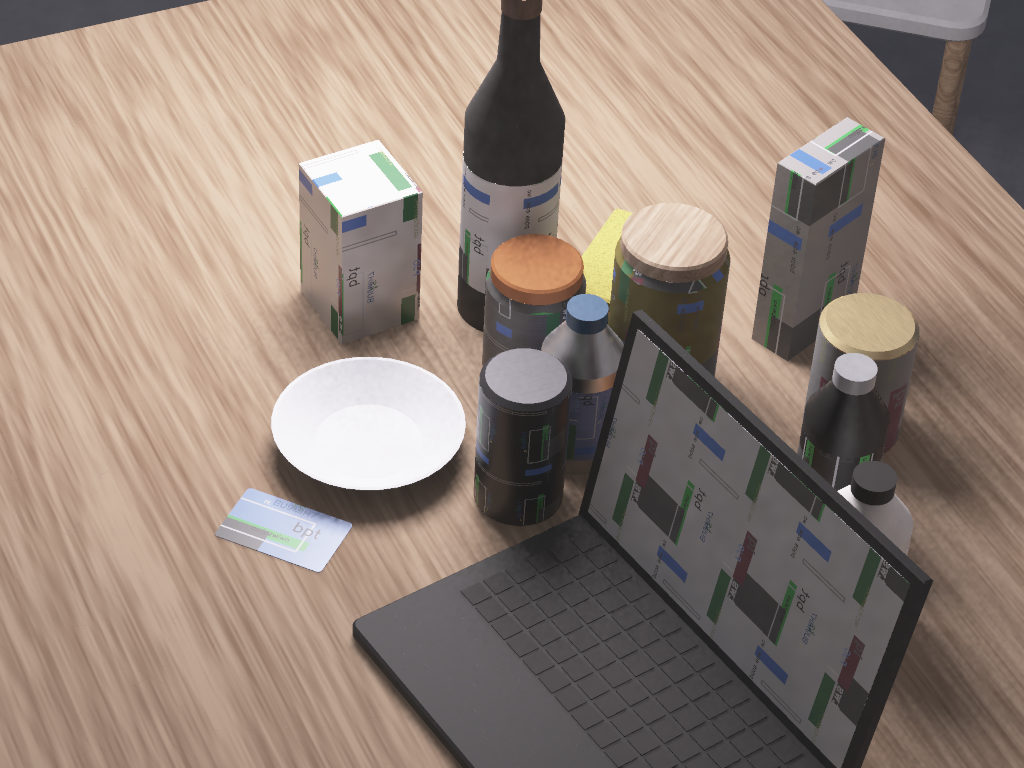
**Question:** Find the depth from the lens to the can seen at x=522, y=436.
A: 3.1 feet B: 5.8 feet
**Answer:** B

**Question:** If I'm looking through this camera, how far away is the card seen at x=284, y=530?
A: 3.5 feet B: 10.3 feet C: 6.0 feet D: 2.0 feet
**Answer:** C

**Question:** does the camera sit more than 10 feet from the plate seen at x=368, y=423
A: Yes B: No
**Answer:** B

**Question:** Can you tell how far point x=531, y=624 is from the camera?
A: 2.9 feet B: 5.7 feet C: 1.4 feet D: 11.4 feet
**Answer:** B

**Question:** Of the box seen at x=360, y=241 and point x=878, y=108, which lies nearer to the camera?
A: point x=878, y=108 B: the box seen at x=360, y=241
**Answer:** B

